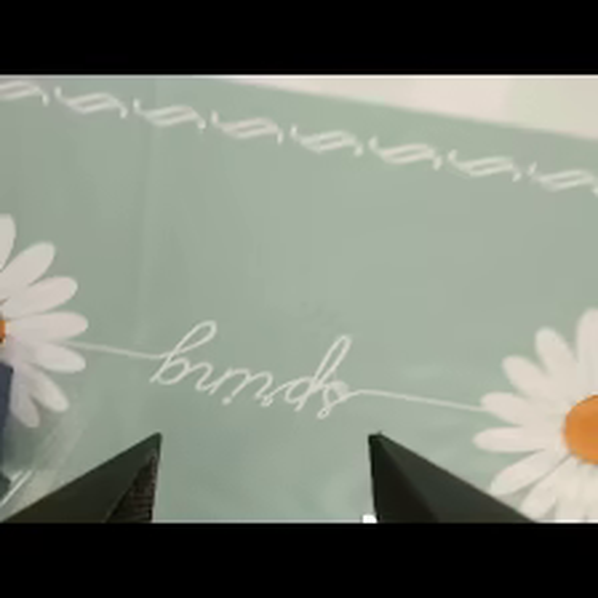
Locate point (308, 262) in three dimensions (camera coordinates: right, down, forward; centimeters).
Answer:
(2.4, -3.4, 29.6)

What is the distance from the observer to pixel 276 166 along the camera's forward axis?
0.938ft

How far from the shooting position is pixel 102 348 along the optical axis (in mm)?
315

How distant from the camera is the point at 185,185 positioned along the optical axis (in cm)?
29.1

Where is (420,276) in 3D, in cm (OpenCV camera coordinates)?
(7.7, -2.7, 29.4)

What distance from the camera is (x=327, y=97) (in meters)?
0.277

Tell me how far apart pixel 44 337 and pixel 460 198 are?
216 mm

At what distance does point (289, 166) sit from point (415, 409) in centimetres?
13.6

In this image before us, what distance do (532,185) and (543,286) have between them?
4.8 centimetres

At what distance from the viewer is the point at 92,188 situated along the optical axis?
0.293 meters

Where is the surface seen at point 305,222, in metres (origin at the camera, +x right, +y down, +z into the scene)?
(0.022, -0.053, 0.292)

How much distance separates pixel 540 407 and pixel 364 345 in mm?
93

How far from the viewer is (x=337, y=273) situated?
0.973 feet

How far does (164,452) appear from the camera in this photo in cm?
33.0

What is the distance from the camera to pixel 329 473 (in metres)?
0.325

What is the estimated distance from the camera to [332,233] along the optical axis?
0.292 metres

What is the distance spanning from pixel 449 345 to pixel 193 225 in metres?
0.139

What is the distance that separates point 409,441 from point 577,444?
0.083m
